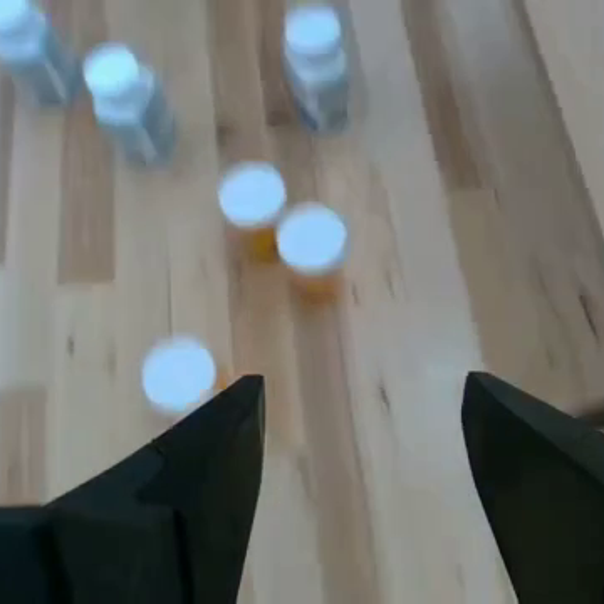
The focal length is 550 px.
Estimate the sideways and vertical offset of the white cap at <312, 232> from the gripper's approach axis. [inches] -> 0.5 inches to the left; 0.9 inches down
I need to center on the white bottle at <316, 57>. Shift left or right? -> left
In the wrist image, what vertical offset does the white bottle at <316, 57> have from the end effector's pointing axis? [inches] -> 3.3 inches up
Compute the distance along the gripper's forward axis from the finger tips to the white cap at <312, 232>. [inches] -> 9.9 inches
